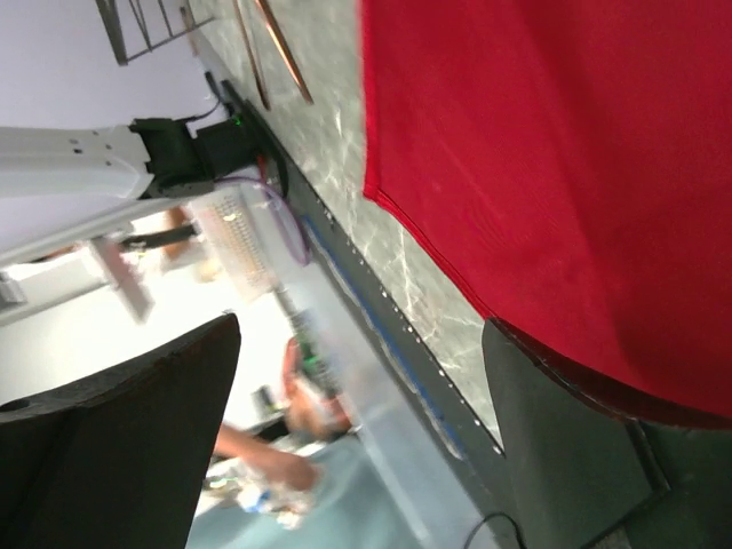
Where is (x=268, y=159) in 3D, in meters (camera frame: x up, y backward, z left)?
(0.129, -0.514, 0.122)

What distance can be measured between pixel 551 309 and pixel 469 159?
0.224 ft

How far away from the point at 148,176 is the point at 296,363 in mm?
680

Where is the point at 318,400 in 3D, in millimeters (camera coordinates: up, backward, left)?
(-292, -1021, 128)

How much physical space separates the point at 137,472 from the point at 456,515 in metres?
0.434

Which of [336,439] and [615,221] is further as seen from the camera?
[336,439]

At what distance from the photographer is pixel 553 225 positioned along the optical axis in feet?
0.513

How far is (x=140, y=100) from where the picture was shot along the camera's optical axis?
0.749 m

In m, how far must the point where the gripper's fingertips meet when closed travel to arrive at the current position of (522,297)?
0.081

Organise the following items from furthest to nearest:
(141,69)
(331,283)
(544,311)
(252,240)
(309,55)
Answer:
(252,240) > (141,69) > (331,283) > (309,55) > (544,311)

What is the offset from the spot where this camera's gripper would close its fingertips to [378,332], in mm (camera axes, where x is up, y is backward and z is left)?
(-37, -268, -8)

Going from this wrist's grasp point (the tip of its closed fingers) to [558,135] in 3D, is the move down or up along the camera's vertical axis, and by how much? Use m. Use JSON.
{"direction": "up", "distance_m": 0.060}

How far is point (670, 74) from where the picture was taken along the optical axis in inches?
3.96

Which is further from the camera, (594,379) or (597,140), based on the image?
(597,140)

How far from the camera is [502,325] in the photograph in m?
0.132

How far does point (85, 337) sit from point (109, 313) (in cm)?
20.1

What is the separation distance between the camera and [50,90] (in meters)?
0.678

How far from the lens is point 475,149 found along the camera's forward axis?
17.7 cm

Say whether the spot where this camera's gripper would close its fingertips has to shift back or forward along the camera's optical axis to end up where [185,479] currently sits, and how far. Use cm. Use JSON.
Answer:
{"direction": "back", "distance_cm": 4.1}

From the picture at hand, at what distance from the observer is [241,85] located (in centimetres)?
53.1

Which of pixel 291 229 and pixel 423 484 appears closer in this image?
pixel 423 484

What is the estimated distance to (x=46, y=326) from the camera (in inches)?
113.66

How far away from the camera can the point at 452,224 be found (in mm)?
219

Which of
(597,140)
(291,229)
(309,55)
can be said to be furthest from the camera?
(291,229)

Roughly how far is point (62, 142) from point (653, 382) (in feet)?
1.597

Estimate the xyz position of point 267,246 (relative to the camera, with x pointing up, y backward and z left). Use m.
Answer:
(0.054, -0.953, 0.228)

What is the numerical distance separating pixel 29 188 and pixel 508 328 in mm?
451
